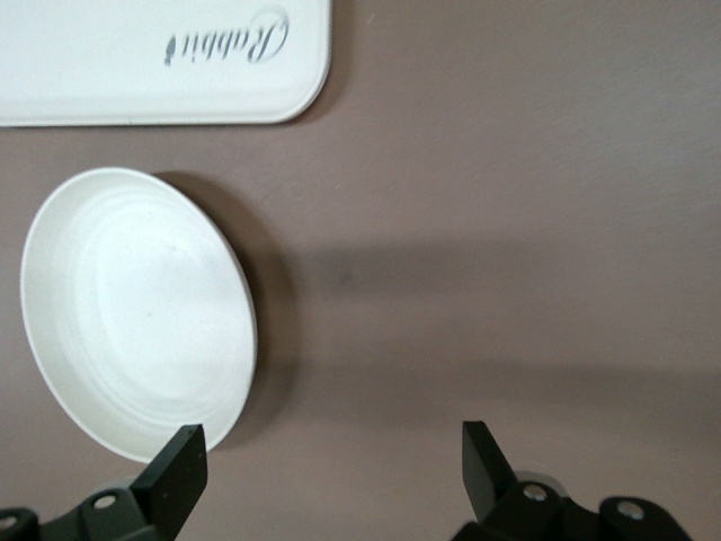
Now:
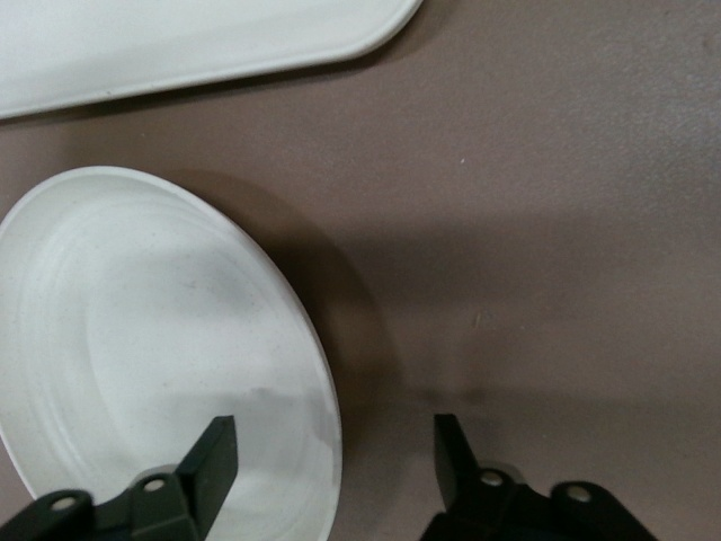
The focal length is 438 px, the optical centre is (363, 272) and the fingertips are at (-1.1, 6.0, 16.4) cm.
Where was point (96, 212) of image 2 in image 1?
[112, 195]
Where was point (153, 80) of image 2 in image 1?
[159, 117]
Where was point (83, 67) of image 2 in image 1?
[113, 100]
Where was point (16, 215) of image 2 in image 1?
[59, 192]
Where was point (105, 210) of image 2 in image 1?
[118, 194]
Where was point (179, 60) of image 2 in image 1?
[175, 106]
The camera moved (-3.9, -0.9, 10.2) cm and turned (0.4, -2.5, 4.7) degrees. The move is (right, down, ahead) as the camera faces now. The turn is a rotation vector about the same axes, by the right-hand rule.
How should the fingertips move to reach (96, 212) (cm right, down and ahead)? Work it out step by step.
In image 1: (112, 195)
Lens distortion: small
Without the rotation = (112, 195) rotated by (-0.4, 2.5, -4.7) degrees = (132, 219)
Shift in x = 132 - 96 = 36 px
Pixels from centre = 132 - 363 = -231 px
Depth = (focal length * move right - pixels from centre * move ahead) / shift = (438 * (-3.9) - (-231) * 10.2) / 36 = (-1708.2 - (-2356.2)) / 36 = 648 / 36 = 18.0 cm
Right of the camera: about -11.1 cm
Down from the camera: about -2.5 cm
Offset = (right, down, depth) - fingertips = (-11.1, -2.5, 18.0) - (-1.1, 6.0, 16.4) = (-10.0, -8.5, 1.6) cm
Between the fingers? no
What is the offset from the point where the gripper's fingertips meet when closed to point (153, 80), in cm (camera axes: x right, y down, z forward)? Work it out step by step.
In image 1: (159, 117)
Lens distortion: small
Without the rotation = (159, 117) rotated by (-0.4, 2.5, -4.7) degrees = (171, 139)
Shift in y = 139 - 80 = 59 px
Pixels from centre = 139 - 272 = -133 px
Depth = (focal length * move down - pixels from centre * move ahead) / shift = (438 * (-0.9) - (-133) * 10.2) / 59 = (-394.2 - (-1356.6)) / 59 = 962.4 / 59 = 16.3 cm
Right of the camera: about -8.0 cm
Down from the camera: about -7.3 cm
Offset = (right, down, depth) - fingertips = (-8.0, -7.3, 16.3) - (-1.1, 6.0, 16.4) = (-6.9, -13.3, -0.1) cm
Between the fingers? no
